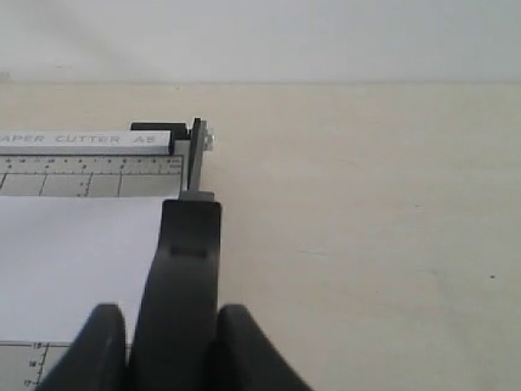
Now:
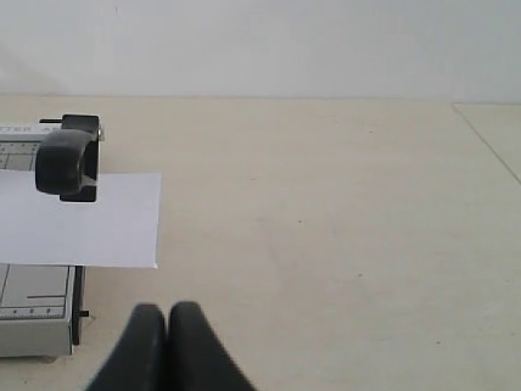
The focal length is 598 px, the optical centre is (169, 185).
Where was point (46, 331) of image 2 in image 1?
out of view
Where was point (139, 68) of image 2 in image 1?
[256, 50]
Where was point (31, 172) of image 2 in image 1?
[119, 198]
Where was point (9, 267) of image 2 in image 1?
hidden
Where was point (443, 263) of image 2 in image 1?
out of view
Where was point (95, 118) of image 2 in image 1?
[200, 123]
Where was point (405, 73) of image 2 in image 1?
out of view
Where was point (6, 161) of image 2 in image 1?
[88, 184]
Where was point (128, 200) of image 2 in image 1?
[245, 238]
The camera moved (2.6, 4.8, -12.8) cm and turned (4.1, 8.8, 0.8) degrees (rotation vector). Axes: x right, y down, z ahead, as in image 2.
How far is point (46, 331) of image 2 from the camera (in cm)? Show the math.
Match in image 1: out of view, so can't triangulate
Depth ≈ 37.0 cm
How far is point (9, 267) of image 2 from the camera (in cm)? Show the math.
Match in image 1: hidden, so can't triangulate
Depth ≈ 40.1 cm
